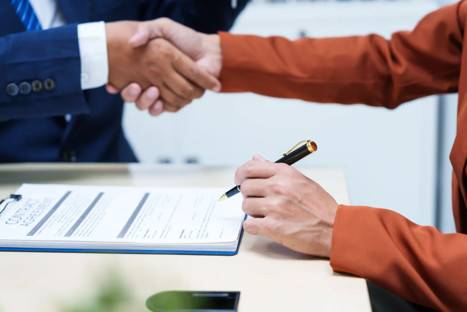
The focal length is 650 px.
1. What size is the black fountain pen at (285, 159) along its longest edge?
4.9in
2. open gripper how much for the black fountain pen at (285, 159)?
0.5in
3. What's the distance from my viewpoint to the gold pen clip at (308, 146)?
28.0in
